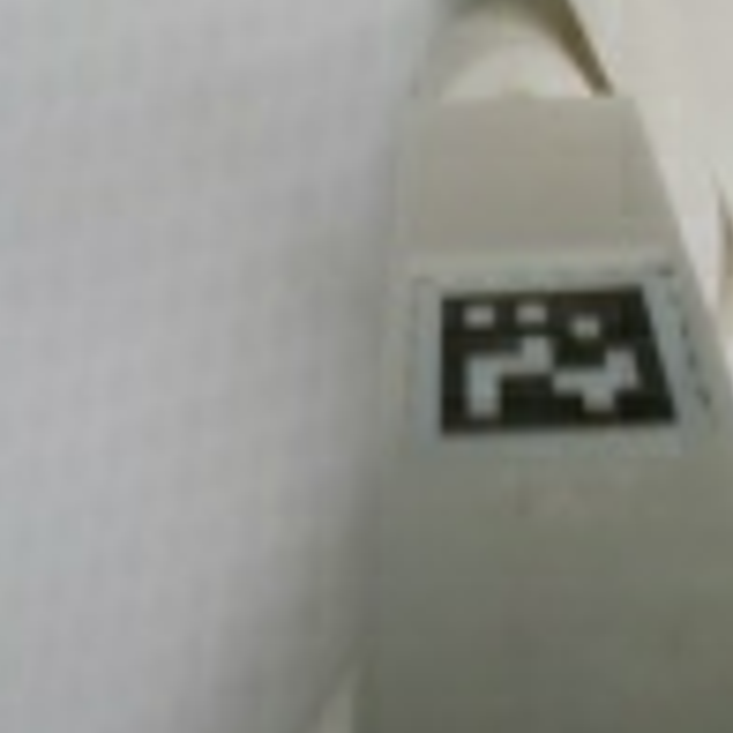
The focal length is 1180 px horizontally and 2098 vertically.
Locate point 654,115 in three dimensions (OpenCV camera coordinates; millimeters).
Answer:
(41, -20, 166)

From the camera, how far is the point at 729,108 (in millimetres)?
165

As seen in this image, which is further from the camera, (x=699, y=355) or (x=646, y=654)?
(x=699, y=355)

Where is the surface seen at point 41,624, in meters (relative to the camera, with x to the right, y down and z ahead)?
(-0.054, 0.024, 0.207)

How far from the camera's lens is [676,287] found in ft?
0.351

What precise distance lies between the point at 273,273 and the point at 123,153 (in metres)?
0.026

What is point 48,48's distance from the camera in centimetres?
19.1

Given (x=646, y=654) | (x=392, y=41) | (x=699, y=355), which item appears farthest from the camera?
(x=392, y=41)

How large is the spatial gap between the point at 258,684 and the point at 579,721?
0.141 m

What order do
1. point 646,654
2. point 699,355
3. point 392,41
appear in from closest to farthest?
point 646,654, point 699,355, point 392,41

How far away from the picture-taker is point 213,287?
0.197 meters

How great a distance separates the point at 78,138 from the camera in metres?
0.194

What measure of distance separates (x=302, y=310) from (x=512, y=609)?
0.396ft

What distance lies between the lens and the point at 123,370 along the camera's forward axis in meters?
0.200

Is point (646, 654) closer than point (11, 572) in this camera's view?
Yes

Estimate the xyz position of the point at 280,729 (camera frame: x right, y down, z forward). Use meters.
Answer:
(-0.015, 0.036, 0.210)

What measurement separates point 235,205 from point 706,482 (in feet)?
0.390

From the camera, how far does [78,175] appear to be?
0.639ft

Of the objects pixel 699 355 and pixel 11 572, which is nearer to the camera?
pixel 699 355

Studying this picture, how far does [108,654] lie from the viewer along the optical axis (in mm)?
208

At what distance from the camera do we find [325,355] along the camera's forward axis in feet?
0.652

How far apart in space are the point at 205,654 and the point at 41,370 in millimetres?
38

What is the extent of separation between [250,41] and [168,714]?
6.7 cm
